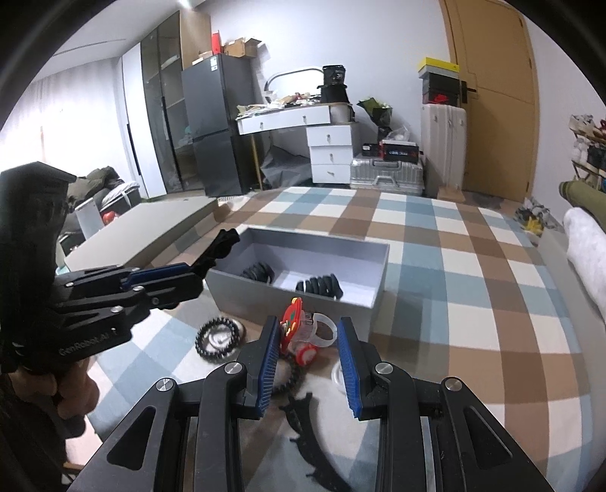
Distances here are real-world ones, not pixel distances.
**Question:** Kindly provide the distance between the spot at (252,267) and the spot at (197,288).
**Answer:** From the spot at (252,267) to the spot at (197,288) it is 10.7 cm.

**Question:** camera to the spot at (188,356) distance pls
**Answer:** In camera coordinates, the spot at (188,356) has a depth of 21.1 cm.

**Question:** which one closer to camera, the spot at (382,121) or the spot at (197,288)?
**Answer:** Of the spot at (382,121) and the spot at (197,288), nearest the camera position is the spot at (197,288).

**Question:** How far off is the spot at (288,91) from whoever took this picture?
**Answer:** As far as I can tell, the spot at (288,91) is 168.6 cm from the camera.

